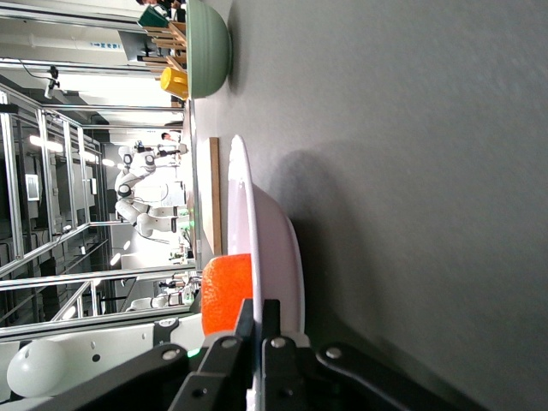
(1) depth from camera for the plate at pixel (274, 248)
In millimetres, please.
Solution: 173mm.
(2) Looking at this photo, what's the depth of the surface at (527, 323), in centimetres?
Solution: 7.6cm.
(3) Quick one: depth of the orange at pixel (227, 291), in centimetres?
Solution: 20.1cm.
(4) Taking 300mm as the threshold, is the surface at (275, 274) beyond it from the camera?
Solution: No.
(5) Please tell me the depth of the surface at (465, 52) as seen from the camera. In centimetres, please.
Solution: 9.0cm.
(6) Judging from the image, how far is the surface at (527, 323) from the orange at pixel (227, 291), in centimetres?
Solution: 15.4cm.
